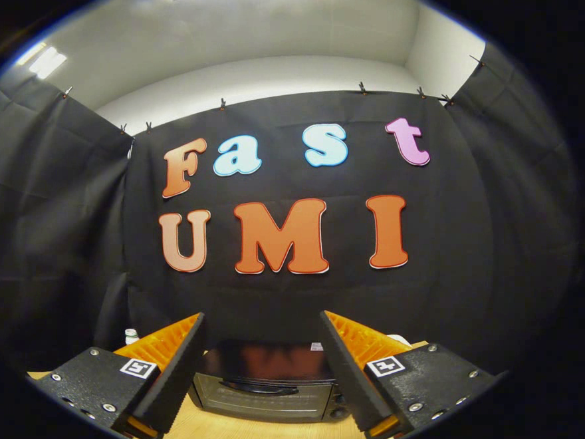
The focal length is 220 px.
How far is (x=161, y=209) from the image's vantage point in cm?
90.7

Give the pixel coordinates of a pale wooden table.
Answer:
(246, 437)

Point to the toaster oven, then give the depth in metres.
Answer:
[264, 387], 0.262 metres

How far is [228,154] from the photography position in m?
0.912

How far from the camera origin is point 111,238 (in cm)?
81.5

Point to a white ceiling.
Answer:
(259, 38)

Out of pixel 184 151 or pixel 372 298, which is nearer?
pixel 372 298

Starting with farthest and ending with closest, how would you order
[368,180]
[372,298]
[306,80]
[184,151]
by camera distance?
1. [306,80]
2. [184,151]
3. [368,180]
4. [372,298]

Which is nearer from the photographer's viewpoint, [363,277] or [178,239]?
[363,277]

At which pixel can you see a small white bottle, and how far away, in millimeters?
(131, 336), 383 millimeters

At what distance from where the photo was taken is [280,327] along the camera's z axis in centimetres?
69.5

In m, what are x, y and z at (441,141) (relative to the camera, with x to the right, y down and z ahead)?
(0.723, -0.426, 0.792)

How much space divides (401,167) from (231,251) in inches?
30.51

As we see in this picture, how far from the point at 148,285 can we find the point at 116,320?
1.008 ft

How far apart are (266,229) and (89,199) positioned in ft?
2.982

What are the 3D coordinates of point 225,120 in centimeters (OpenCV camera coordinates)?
(-33.4, -59.6, 98.7)

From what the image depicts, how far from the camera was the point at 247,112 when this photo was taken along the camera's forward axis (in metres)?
0.977

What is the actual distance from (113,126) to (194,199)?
0.942 meters

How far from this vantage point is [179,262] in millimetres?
824

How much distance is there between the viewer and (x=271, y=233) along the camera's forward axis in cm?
78.2

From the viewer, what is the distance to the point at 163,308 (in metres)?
0.791
